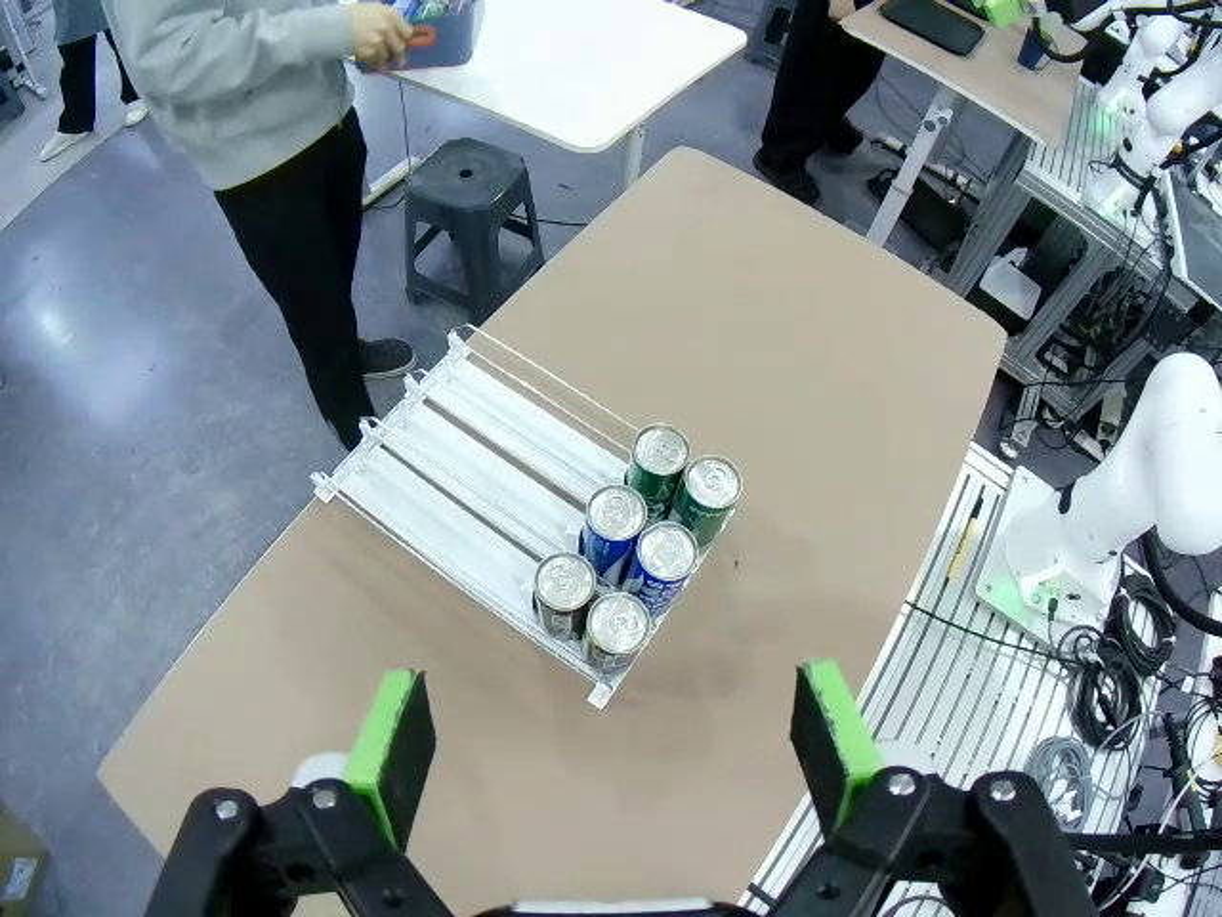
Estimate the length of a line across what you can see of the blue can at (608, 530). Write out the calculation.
Real size ≈ 4.3 cm
Edge pixels: (587, 521), (635, 541)
Size in pixels = √((635 − 587)² + (541 − 521)²) = 52 px
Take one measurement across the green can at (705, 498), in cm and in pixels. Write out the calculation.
Real size ≈ 5.0 cm
Edge pixels: (680, 483), (729, 513)
Size in pixels = √((729 − 680)² + (513 − 483)²) = 57 px
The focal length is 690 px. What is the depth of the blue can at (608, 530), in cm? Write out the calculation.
Depth = focal length × real size / size in pixels = 690 × 4.3 / 52 = 57.1 cm
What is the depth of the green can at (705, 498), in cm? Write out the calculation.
Depth = focal length × real size / size in pixels = 690 × 5.0 / 57 = 60.5 cm
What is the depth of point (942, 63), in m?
1.34
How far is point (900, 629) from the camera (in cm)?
84.1
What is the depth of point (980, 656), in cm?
82.8
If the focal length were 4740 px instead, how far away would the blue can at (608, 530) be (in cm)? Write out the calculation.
Depth = focal length × real size / size in pixels = 4740 × 4.3 / 52 = 392.0 cm
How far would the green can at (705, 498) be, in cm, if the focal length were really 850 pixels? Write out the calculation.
Depth = focal length × real size / size in pixels = 850 × 5.0 / 57 = 74.6 cm
